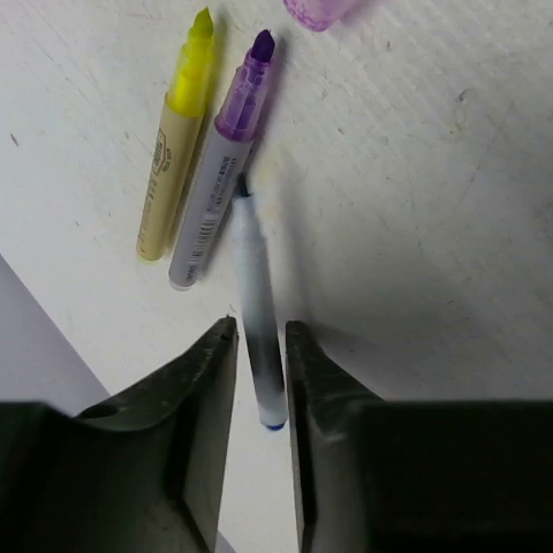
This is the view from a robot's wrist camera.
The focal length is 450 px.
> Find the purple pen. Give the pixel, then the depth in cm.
(228, 161), 11.6 centimetres
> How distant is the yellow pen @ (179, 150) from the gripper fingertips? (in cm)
6.2 centimetres.
